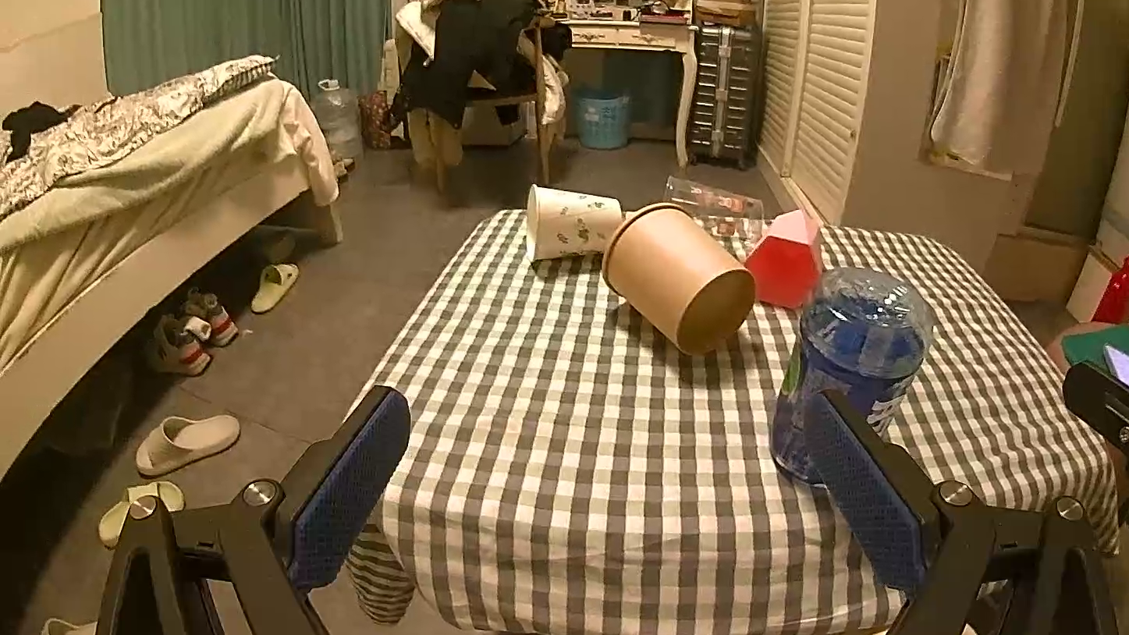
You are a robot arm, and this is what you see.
With image rows numbered from the top starting at zero, is the row number of the wardrobe located at (827, 33) smaller than that of the brown paper cup located at (678, 276)?
Answer: Yes.
Viewing this photo on a small screen that starts at the top and scrolls down, which of the wardrobe located at (827, 33) or the white printed cup located at (573, 221) comes into view first?
Answer: The wardrobe.
Would the camera flash's light be weaker by the time it reached the brown paper cup located at (678, 276) than at the wardrobe located at (827, 33)?
Answer: No.
Which fits the blank to make this false, closer to or farther from: 'the wardrobe located at (827, 33) is ___ the camera than the red faceted cup located at (784, 257)'?
Answer: Closer to.
If the image's left-right axis were kept as is, which side of the white printed cup located at (573, 221) would the red faceted cup located at (784, 257) be on: right or left?
Answer: Right.
If the wardrobe located at (827, 33) slid steadily leftward across the picture while the white printed cup located at (573, 221) stayed put, would their side-to-side gap shrink at first?
Answer: Yes.
